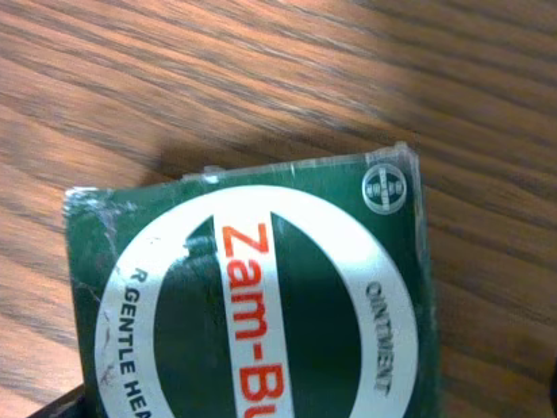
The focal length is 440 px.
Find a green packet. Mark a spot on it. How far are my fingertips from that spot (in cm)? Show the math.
Where the fingertips would meet: at (328, 402), depth ~ 9.5 cm
Green packet: at (250, 269), depth ~ 7.2 cm
Forward = object depth - fingertip depth = 7.2 - 9.5 = -2.3 cm
Right of the fingertips ~ -1.3 cm
Down from the fingertips ~ -3.0 cm
Straight-line distance = sqrt(forward**2 + right**2 + down**2) = sqrt((-2.3)**2 + (-1.3)**2 + (-3.0)**2) = 4.0 cm
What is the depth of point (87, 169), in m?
0.102
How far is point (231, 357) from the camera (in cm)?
7.3
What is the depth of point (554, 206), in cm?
9.8
